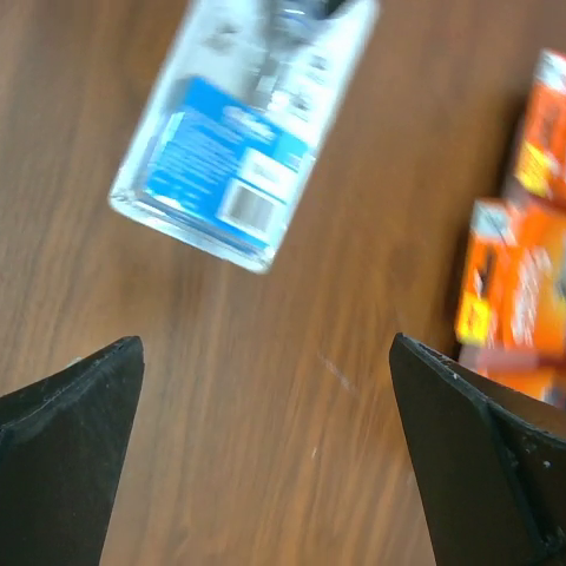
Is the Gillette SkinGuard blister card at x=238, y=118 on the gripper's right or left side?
left

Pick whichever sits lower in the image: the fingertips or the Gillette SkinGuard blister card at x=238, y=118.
the fingertips

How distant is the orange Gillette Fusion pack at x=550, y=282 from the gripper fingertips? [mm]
approx. 277 millimeters

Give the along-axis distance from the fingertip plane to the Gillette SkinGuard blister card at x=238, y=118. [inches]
approx. 6.1 inches

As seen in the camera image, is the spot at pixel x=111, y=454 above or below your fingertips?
below

